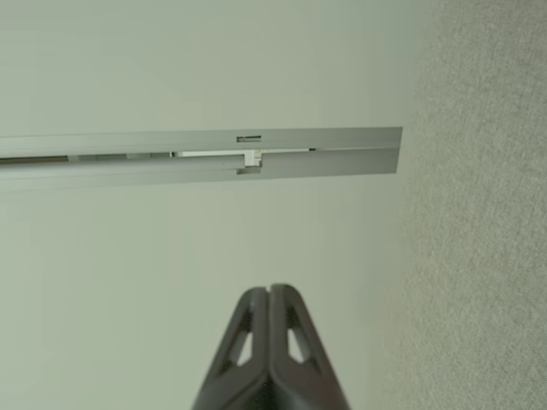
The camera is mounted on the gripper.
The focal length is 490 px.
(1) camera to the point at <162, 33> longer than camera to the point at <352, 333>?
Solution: no
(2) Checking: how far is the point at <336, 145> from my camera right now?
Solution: 74.3 centimetres
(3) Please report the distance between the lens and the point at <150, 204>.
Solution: 76.5 centimetres
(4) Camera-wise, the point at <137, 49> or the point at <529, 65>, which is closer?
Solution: the point at <529, 65>
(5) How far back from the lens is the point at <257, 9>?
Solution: 64.7 centimetres
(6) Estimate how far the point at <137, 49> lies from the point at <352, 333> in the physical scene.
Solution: 61.2 centimetres
